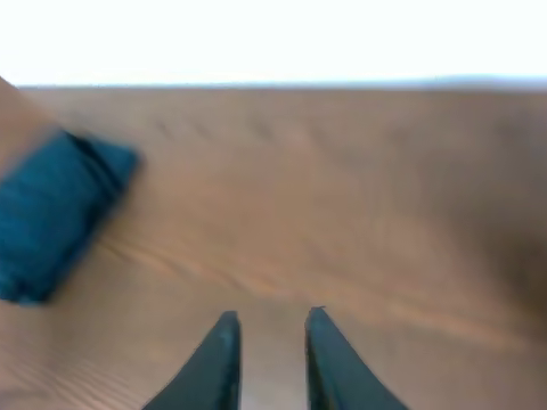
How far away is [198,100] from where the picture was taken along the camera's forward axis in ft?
2.060

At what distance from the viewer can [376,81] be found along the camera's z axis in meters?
0.536

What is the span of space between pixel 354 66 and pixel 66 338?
0.535 meters

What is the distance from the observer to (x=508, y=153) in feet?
1.406

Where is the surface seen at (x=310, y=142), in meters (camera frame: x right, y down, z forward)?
(0.052, -0.087, 0.517)

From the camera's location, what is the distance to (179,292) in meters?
0.461

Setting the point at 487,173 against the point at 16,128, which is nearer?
the point at 487,173

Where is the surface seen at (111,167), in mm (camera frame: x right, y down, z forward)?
(-250, -57, 567)

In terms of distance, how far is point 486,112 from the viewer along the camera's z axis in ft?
1.516

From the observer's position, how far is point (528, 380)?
32.3 centimetres

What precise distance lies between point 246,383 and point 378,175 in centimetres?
28.4

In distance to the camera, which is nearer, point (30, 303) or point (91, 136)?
point (30, 303)

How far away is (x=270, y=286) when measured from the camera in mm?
432

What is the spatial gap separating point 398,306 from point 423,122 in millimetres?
244

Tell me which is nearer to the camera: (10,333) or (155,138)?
(10,333)

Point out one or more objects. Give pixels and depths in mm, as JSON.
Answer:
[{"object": "white wall", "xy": [308, 41], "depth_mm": 512}]

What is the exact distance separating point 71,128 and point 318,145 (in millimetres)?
488

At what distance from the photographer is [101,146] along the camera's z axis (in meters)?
0.607
